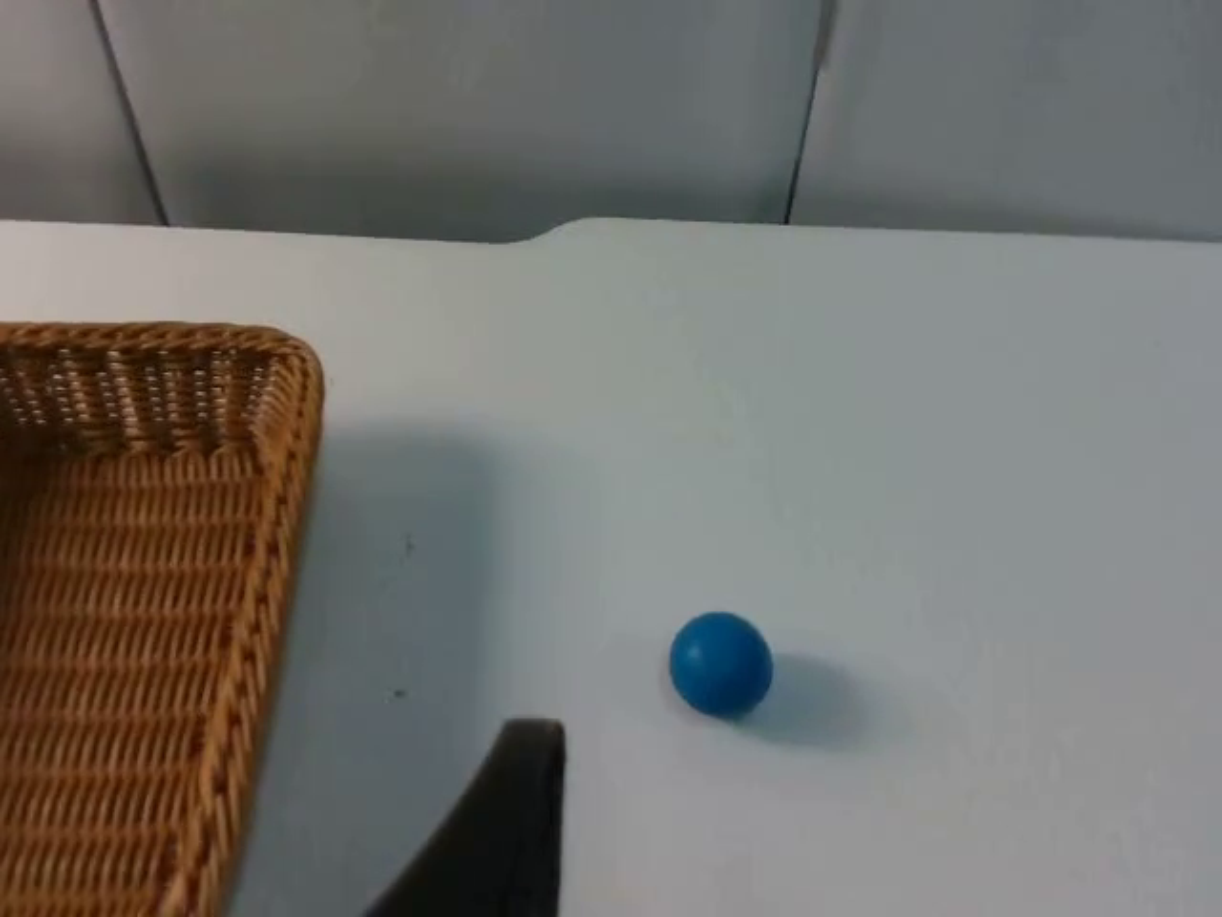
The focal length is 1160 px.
The real width of the ball is roughly 1.6 inches.
